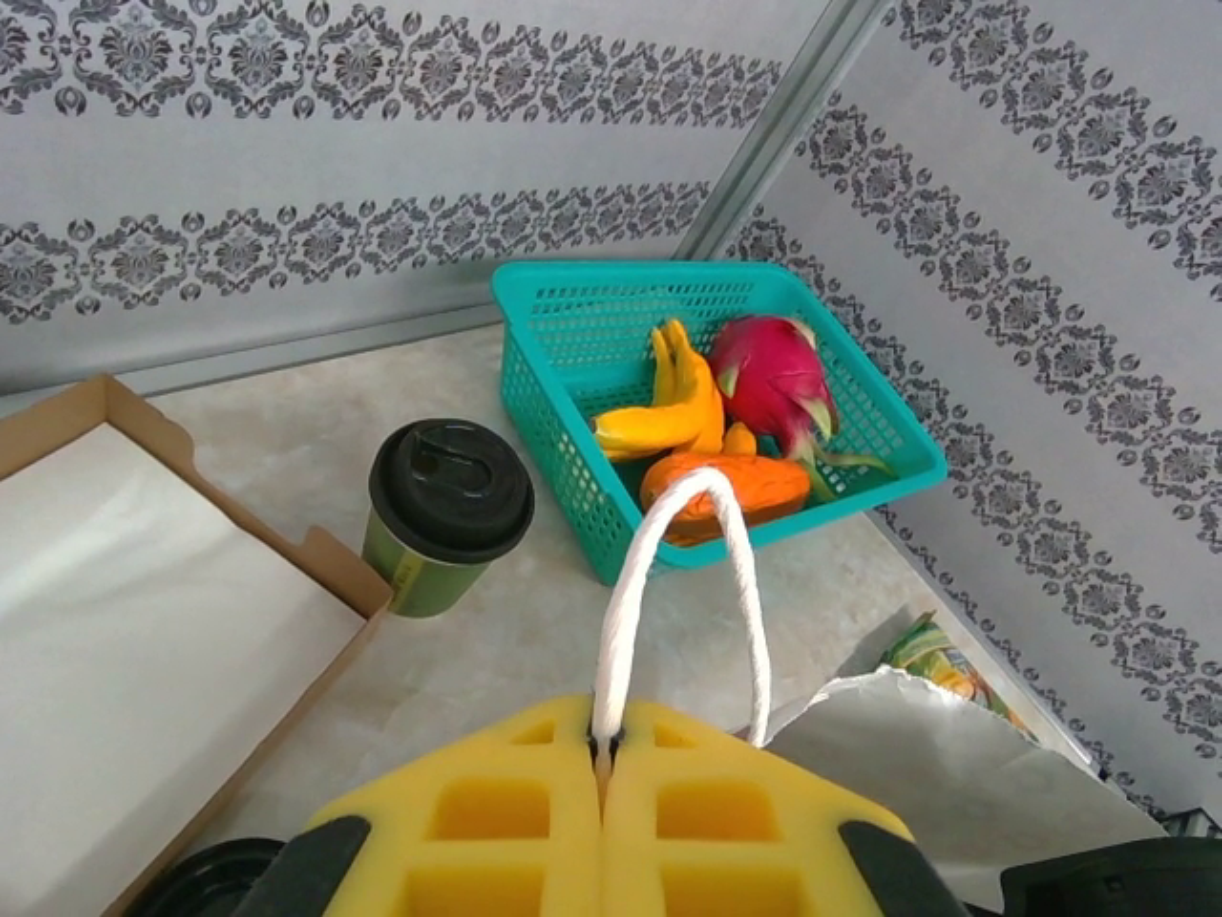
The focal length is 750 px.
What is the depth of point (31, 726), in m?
0.335
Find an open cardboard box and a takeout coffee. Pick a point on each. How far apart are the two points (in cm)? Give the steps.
Open cardboard box: pixel (144, 430), depth ≈ 43.0 cm
Takeout coffee: pixel (449, 512), depth ≈ 37.6 cm
Difference across the image ≈ 19.3 cm
Depth difference = 43.0 - 37.6 = 5.4 cm
Total distance = √(difference across the image² + depth difference²) = √(19.3² + 5.4²) = 20.0 cm
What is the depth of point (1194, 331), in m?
0.576
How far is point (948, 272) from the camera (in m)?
0.693
